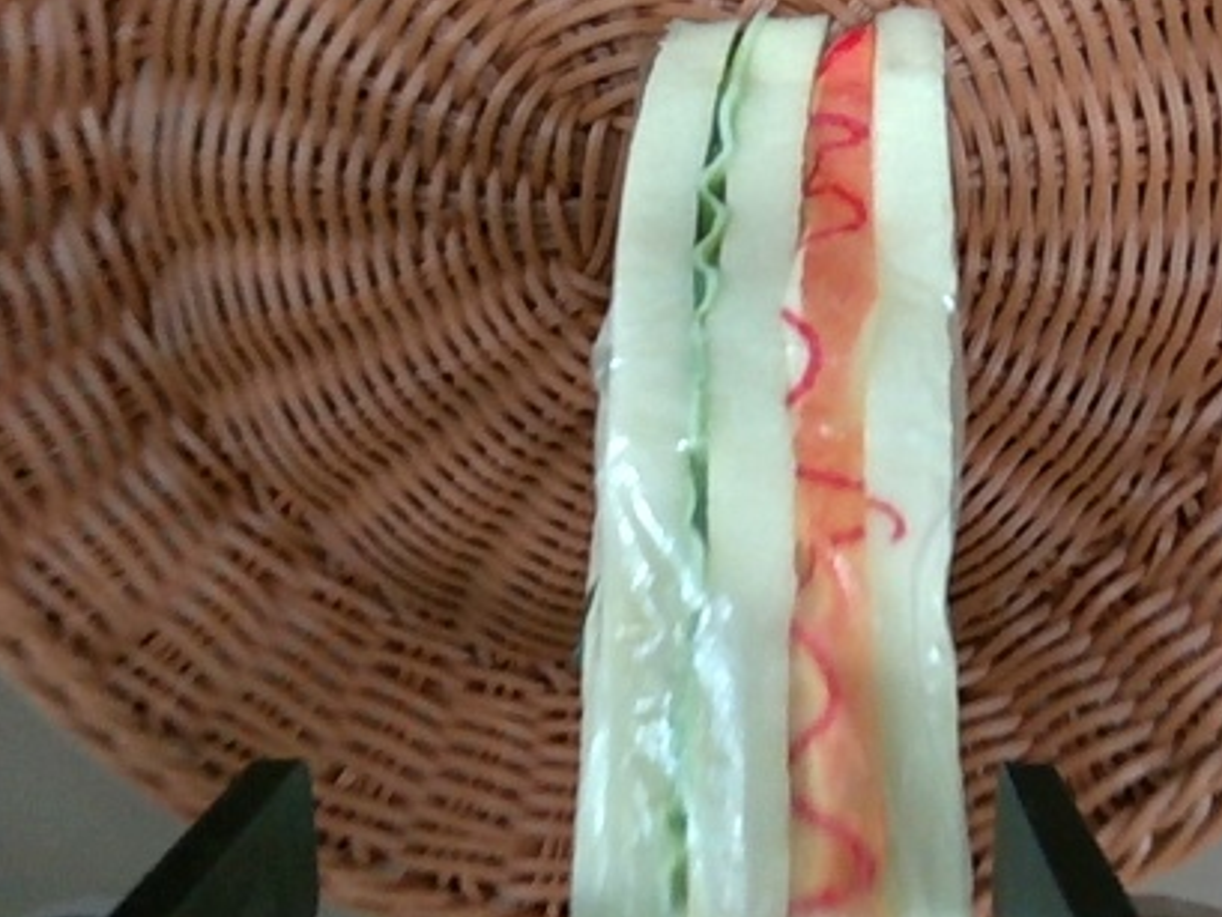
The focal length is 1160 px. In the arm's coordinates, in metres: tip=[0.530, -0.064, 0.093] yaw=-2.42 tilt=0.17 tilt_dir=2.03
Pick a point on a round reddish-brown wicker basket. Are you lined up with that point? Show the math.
Round reddish-brown wicker basket: pixel (204, 249)
Going straight down, the gripper lands at: (663, 780)
Error right in the image ≈ -0.097 m
Error up in the image ≈ 0.060 m
Image right, in the arm's axes = (cos(yaw), sin(yaw)) = (cos(-2.42), sin(-2.42)) = (-0.751, -0.661)
Image up, in the arm's axes = (-sin(yaw), cos(yaw)) = (0.661, -0.751)
Move = error right · image right + error up · image up = -0.097 · (-0.751, -0.661) + 0.060 · (0.661, -0.751) = (0.113, 0.019) m
Target = tip + move = (0.530, -0.064) + (0.113, 0.019) = (0.643, -0.045) m
Length of the move = √(0.113² + 0.019²) = 0.115 m
Lined up (within 0.02 m)? 0.115 ≥ 0.02, so no
